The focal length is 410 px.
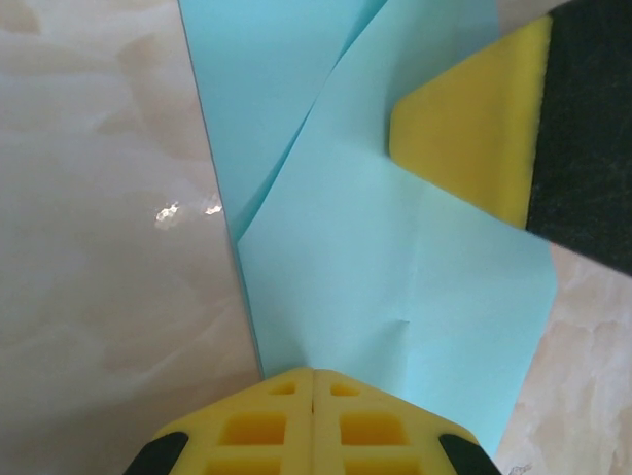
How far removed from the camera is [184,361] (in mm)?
80

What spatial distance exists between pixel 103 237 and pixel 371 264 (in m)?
0.060

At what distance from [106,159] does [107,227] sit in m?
0.012

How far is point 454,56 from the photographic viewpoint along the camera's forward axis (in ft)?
0.365

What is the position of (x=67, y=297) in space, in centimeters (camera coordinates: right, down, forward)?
(-4.3, 1.0, 6.8)

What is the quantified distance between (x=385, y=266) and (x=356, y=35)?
5.6 centimetres

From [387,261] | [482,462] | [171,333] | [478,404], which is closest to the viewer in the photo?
[482,462]

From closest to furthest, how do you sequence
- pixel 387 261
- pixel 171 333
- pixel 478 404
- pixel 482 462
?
pixel 482 462 → pixel 171 333 → pixel 387 261 → pixel 478 404

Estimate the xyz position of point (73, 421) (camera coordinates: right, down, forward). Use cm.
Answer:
(-4.3, 3.3, 7.0)

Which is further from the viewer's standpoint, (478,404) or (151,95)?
(478,404)

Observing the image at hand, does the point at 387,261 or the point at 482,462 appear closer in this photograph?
the point at 482,462

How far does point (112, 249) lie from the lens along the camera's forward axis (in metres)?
0.072

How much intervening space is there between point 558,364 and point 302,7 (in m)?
0.148

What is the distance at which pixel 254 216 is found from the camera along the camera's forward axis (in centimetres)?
8.5

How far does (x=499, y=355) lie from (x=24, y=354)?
0.128 meters

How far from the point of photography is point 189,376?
8.0 cm

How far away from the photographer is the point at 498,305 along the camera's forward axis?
129 mm

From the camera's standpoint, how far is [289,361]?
0.301ft

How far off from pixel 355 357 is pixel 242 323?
3.2cm

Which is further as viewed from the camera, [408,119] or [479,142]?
[408,119]

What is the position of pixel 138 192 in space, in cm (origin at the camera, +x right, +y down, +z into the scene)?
(-3.2, -0.8, 7.3)

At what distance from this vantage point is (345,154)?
3.76 inches

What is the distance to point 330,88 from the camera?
9.2cm
